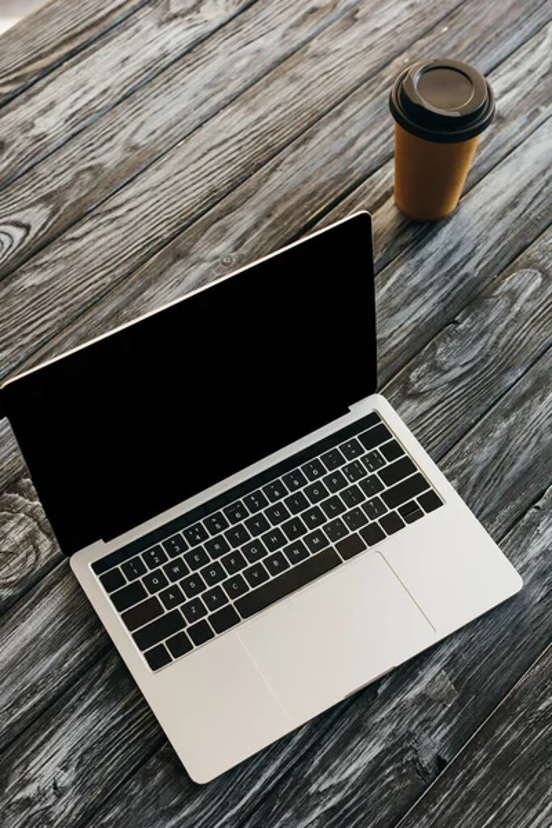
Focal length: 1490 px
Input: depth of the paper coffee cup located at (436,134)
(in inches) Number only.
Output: 49.5
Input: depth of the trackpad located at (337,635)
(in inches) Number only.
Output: 46.2
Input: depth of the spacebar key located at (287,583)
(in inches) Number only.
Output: 46.7
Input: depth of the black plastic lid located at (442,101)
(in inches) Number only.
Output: 49.8
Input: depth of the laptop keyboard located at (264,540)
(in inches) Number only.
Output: 47.1
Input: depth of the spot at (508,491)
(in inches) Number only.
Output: 49.3
